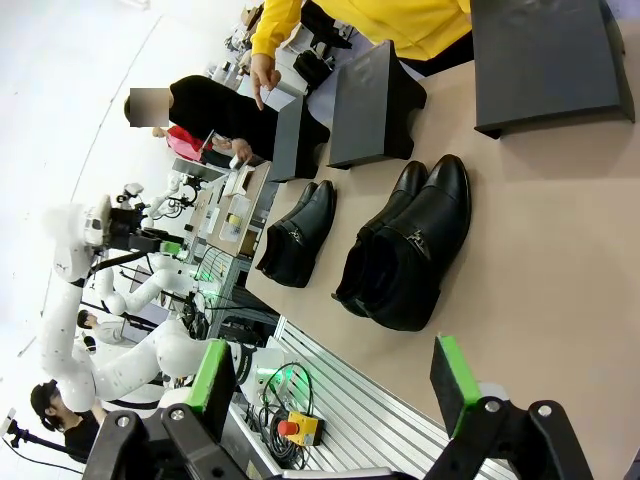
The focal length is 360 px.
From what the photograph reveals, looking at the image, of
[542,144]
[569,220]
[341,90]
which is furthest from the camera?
[341,90]

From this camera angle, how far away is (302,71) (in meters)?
3.987

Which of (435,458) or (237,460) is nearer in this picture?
(435,458)

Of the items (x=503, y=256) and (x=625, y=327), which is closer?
(x=625, y=327)

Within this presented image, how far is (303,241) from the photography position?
0.821 m

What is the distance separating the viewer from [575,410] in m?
0.269

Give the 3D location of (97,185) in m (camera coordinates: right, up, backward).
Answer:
(-2.838, 0.780, -3.984)

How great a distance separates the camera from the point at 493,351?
383 mm

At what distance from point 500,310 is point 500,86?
28.3 cm

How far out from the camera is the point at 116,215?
0.668m

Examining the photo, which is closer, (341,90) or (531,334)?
(531,334)

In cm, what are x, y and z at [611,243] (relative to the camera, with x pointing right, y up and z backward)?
(30.0, 0.3, -29.0)

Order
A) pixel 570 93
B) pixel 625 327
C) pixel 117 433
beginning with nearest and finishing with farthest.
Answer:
1. pixel 117 433
2. pixel 625 327
3. pixel 570 93

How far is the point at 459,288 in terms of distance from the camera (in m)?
0.462

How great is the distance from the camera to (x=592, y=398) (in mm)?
259

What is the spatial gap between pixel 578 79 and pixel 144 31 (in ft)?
16.086

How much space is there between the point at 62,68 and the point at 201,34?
1878 mm

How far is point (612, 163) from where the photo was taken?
1.000 ft

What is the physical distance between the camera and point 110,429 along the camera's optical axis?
0.083m

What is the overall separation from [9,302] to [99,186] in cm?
216.4

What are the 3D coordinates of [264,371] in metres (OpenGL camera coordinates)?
(-0.169, -0.373, -1.040)

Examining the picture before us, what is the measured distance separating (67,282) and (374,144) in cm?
75.0

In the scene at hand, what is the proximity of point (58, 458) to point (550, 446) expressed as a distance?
12.760ft
